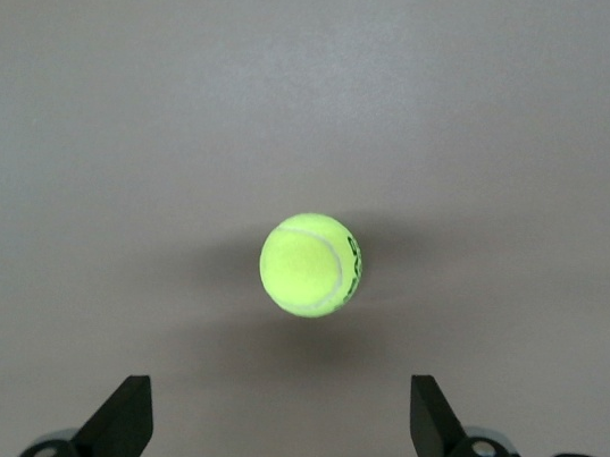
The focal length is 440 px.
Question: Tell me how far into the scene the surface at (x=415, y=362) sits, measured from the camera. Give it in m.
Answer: about 0.291 m

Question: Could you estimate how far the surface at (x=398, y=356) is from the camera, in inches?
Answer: about 11.5 in

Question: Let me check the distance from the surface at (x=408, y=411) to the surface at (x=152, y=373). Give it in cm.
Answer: about 17.3 cm

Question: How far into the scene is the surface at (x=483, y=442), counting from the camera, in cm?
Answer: about 10.7 cm

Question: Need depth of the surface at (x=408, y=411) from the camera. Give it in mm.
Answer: about 297 mm

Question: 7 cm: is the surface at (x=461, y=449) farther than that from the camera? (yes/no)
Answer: yes

